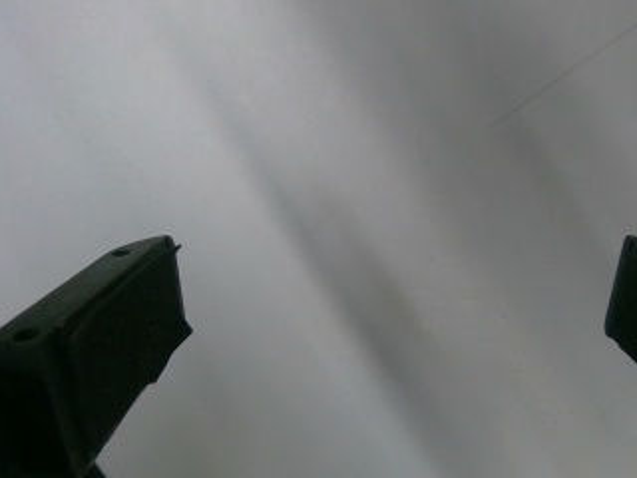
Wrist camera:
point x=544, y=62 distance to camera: 16.3 centimeters
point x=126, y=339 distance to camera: 7.4 centimeters
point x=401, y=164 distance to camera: 17.0 centimeters
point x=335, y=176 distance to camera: 17.3 centimeters
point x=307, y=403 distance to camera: 17.8 centimeters
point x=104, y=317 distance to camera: 6.9 centimeters
